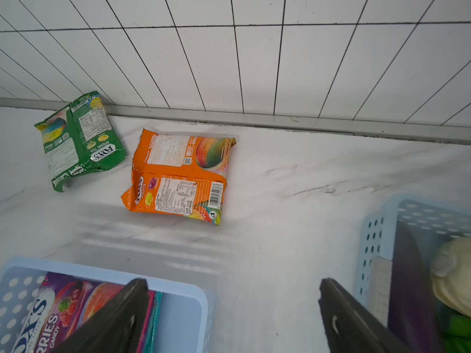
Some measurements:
> How far are the tips of the gripper jaws from the orange bag at pixel column 179, row 181?
22.3 centimetres
> Should the end effector go left or right so it's aligned with the green bag at pixel column 83, row 146?
Left
> Determine the axial distance between the fingertips and the green bag at pixel column 83, row 146.
27.9 centimetres
